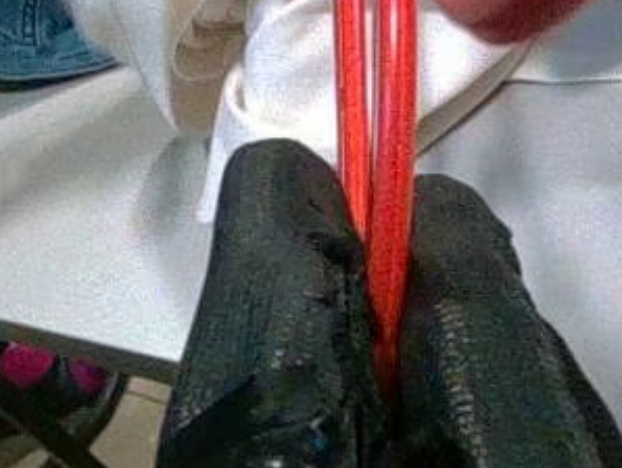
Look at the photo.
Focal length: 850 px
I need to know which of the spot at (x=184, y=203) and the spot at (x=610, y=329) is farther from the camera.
the spot at (x=184, y=203)

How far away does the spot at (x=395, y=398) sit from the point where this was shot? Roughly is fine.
7 cm

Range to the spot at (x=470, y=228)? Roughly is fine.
8 cm

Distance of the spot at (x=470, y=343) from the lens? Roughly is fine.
6 cm

